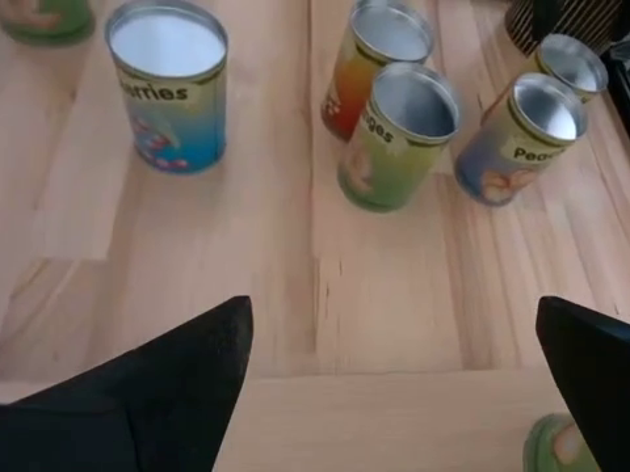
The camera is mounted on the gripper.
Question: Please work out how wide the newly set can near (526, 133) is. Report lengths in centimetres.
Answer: Roughly 5.8 centimetres.

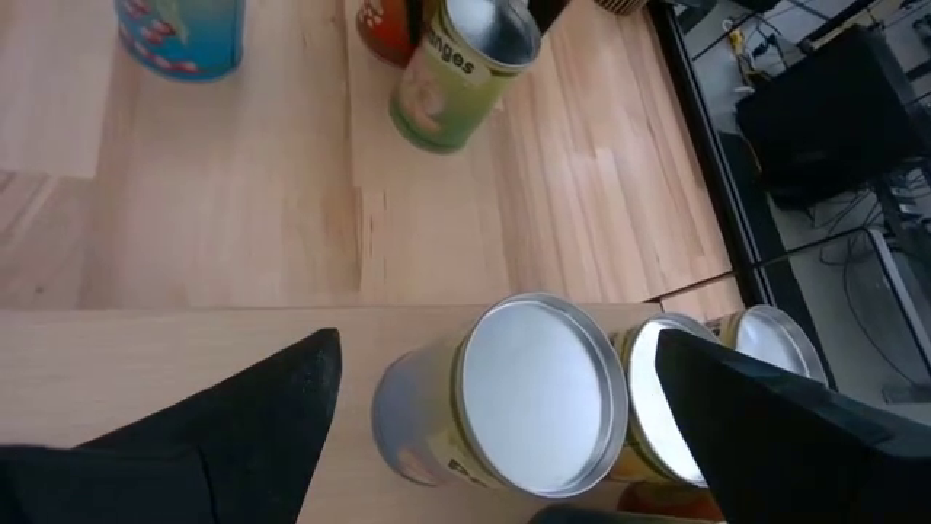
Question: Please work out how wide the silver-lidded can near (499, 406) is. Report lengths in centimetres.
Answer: Roughly 6.3 centimetres.

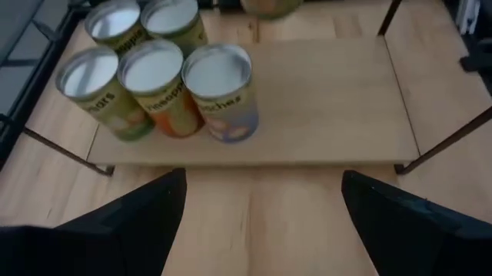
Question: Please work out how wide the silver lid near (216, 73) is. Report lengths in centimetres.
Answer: Roughly 6.7 centimetres.

